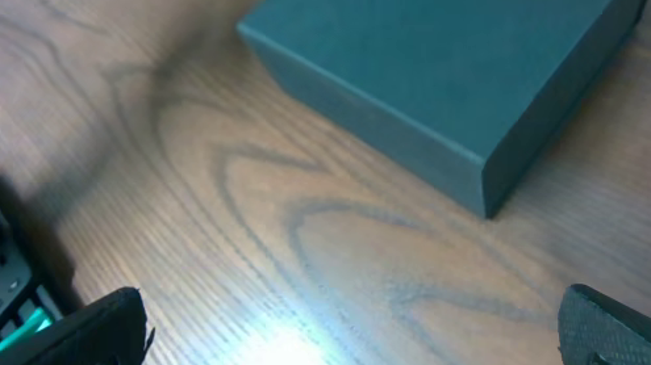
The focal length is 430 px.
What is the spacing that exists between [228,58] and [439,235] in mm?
272

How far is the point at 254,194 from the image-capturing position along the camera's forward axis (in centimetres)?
33.9

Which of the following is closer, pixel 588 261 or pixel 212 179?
pixel 588 261

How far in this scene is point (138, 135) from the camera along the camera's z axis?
42.0 centimetres

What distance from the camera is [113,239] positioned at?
37.6 centimetres

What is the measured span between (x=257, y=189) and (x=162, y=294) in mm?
107

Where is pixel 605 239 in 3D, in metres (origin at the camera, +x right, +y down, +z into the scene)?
(0.160, 0.033, 0.237)

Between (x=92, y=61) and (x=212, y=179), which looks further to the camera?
(x=92, y=61)

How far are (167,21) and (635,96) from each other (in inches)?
17.96

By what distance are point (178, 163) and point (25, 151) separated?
0.219 m

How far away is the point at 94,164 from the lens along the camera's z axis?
0.427m

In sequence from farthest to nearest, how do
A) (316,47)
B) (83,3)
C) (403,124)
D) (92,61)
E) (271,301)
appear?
(83,3), (92,61), (271,301), (316,47), (403,124)

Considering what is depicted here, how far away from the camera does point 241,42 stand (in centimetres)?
42.1

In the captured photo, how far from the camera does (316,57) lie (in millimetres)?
258

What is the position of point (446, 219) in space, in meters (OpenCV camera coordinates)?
(0.079, 0.024, 0.275)

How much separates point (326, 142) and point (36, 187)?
1.042 feet

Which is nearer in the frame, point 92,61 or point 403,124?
point 403,124

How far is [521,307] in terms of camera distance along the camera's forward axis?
0.239 m

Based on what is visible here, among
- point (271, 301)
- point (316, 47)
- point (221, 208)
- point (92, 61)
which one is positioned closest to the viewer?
point (316, 47)

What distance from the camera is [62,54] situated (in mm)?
536

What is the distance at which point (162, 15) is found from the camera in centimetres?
49.1

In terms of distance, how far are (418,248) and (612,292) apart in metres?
0.109

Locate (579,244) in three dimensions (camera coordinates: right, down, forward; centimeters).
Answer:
(14.7, 3.6, 24.1)
